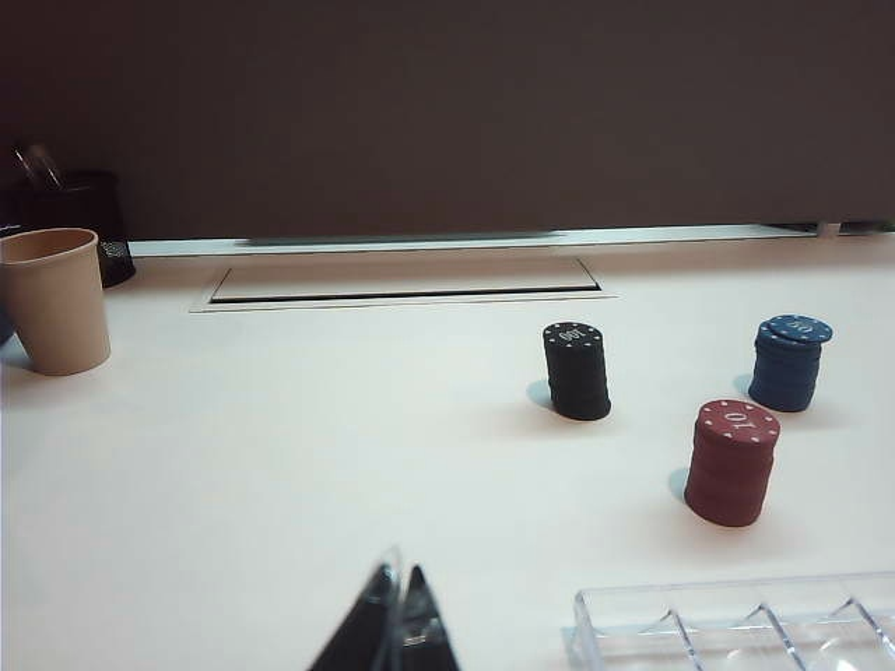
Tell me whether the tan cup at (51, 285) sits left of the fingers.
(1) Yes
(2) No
(1)

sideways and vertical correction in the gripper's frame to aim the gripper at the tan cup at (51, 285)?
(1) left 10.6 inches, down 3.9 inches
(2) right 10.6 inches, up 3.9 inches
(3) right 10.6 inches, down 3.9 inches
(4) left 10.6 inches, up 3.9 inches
(1)

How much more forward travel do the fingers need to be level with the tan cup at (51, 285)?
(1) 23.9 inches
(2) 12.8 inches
(2)

